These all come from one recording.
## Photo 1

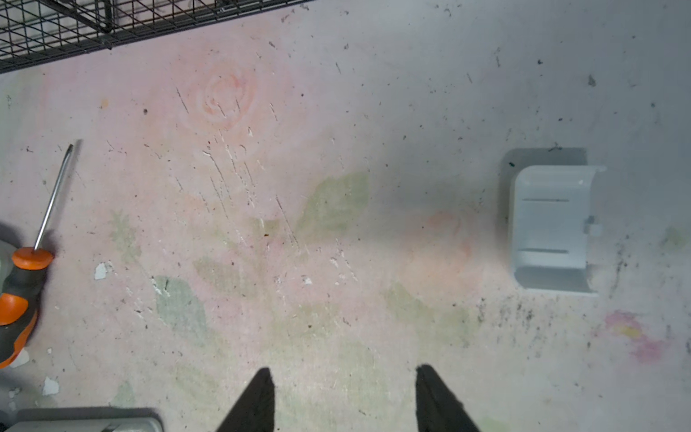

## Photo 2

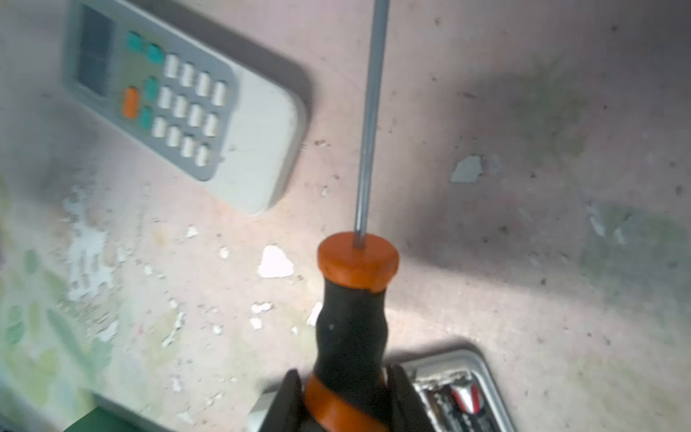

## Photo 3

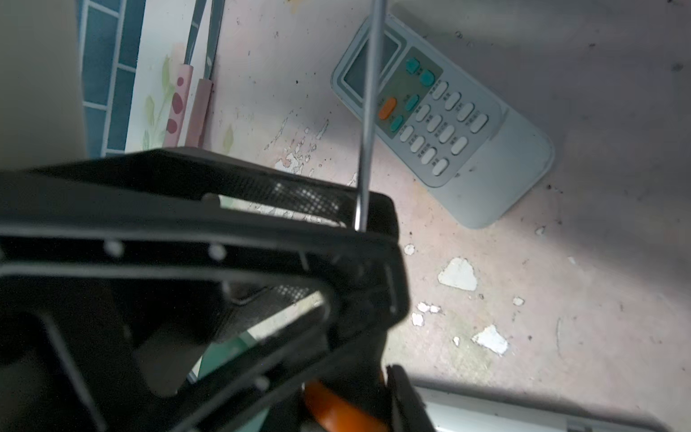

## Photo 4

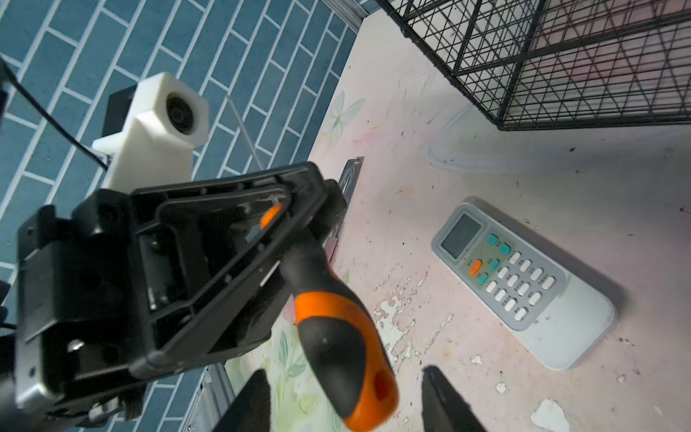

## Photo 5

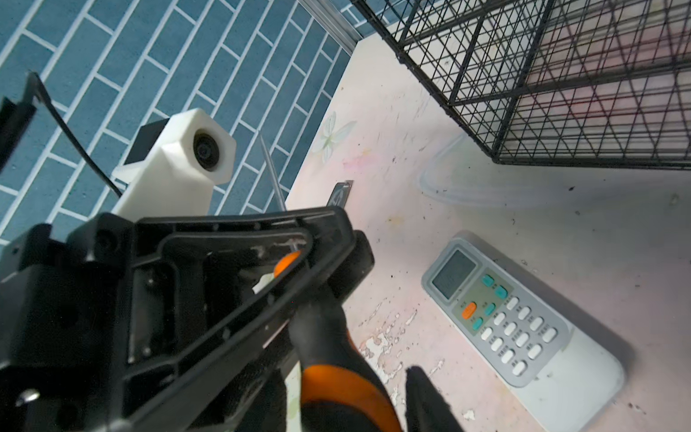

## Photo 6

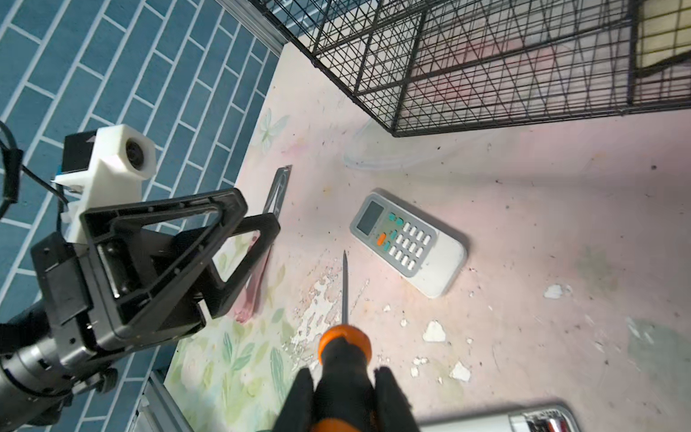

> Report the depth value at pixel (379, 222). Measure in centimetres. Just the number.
33.8
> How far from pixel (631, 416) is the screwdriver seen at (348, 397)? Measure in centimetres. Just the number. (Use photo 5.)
19.2
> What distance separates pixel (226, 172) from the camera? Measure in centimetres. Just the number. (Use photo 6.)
67.7
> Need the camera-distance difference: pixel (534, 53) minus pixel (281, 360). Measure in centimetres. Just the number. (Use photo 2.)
-6.9
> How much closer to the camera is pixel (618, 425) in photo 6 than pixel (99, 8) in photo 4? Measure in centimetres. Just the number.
24.9
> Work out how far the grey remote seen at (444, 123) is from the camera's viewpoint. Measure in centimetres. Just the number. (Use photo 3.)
16.3
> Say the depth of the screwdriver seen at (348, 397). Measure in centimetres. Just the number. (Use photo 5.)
6.9
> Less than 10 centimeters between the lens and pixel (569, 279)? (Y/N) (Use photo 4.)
N
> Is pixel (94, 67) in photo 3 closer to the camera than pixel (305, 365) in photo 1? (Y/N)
N
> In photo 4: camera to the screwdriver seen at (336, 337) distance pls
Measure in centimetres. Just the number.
8.7
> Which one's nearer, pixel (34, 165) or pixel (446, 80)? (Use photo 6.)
pixel (446, 80)
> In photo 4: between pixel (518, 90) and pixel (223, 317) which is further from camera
pixel (518, 90)
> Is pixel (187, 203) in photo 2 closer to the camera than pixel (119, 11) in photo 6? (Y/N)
Y
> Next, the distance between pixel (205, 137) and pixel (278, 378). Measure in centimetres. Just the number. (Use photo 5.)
10.9
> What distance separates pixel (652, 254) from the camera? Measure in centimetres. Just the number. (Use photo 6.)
20.5
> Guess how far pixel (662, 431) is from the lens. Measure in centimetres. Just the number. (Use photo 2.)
11.5
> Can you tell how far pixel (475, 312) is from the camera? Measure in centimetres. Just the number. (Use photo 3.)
17.2
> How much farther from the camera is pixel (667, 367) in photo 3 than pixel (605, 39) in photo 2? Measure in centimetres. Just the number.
3.5
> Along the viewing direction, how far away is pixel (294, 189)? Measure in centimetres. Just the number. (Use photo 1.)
17.6
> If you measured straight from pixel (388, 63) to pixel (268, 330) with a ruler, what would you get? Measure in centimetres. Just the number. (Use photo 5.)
50.0
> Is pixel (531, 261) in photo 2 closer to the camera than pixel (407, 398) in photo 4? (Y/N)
Y
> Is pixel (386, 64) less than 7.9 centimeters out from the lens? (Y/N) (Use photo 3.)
N
